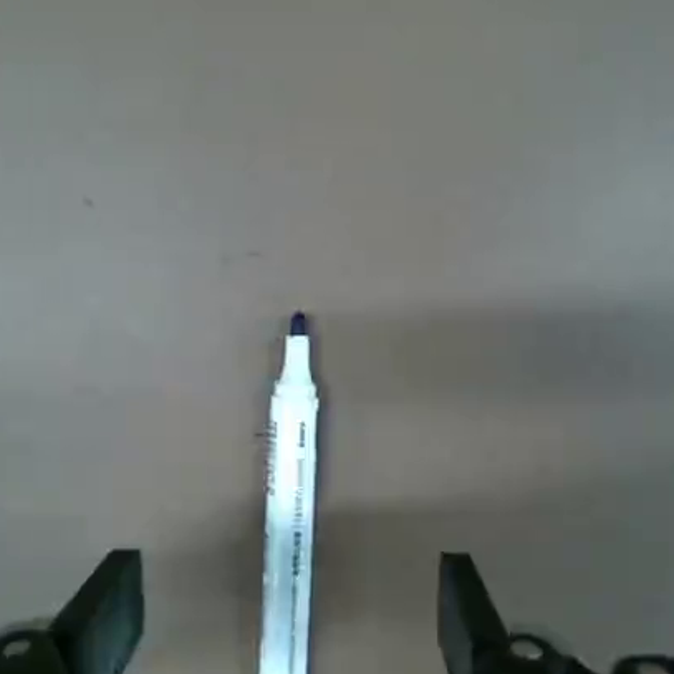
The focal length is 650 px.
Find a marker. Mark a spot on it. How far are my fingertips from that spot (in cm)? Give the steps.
Where the fingertips would meet: at (293, 573), depth ≈ 15.6 cm
Marker: at (293, 409), depth ≈ 19.8 cm
Forward = object depth - fingertip depth = 19.8 - 15.6 = 4.2 cm
Right of the fingertips ≈ -0.2 cm
Down from the fingertips ≈ -3.7 cm
Distance = sqrt(forward^2 + right^2 + down^2) = sqrt(4.2^2 + (-0.2)^2 + (-3.7)^2) = 5.6 cm
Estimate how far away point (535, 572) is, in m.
0.209
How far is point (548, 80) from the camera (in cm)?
20.0
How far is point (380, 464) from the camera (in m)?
0.207
